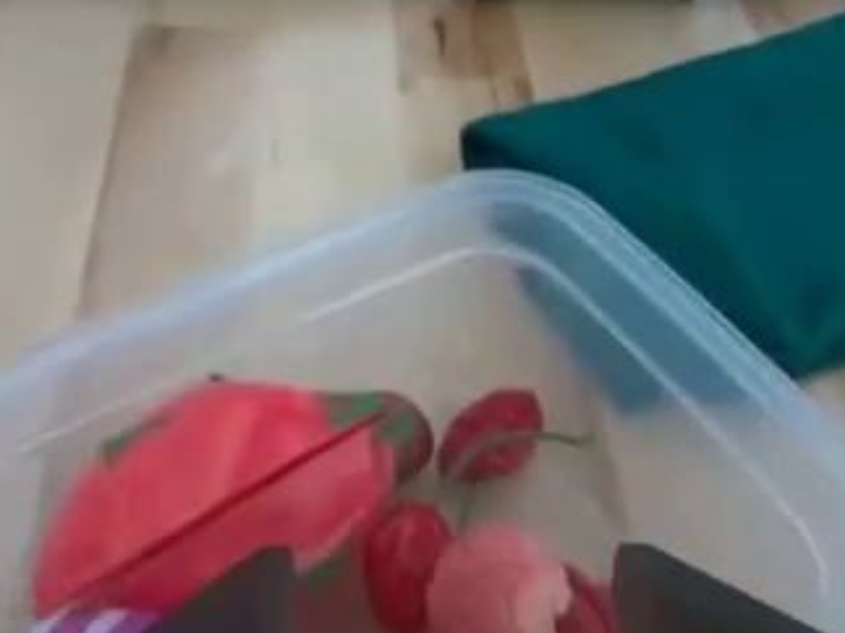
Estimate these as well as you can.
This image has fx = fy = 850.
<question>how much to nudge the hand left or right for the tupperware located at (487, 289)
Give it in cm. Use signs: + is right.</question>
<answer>1.8</answer>
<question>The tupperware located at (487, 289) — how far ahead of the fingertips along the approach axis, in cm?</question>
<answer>14.2</answer>
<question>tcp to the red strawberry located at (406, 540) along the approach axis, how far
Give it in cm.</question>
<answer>4.6</answer>
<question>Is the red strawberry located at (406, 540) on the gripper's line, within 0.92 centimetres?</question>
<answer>no</answer>
